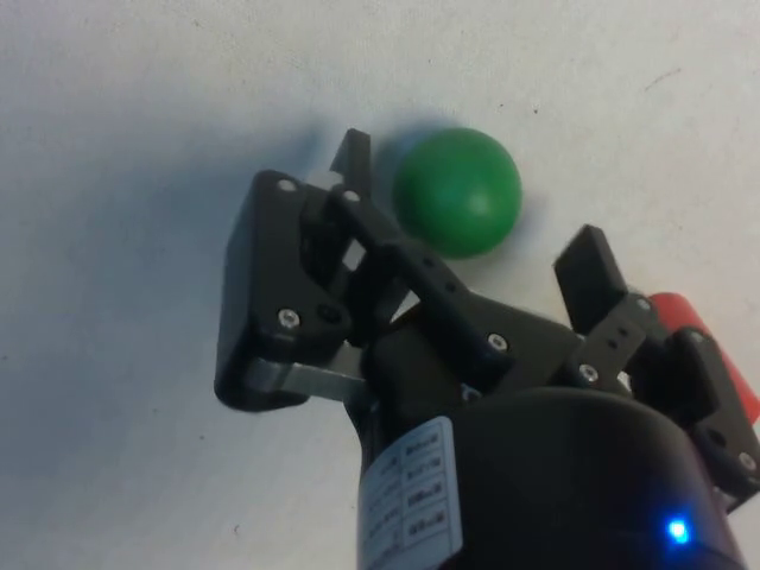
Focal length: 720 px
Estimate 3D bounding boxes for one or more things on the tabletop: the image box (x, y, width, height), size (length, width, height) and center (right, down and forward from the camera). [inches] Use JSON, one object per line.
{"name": "green ball", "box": [393, 128, 128, 130], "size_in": [1.5, 1.4, 1.7], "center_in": [0.9, -1.4, 9.5]}

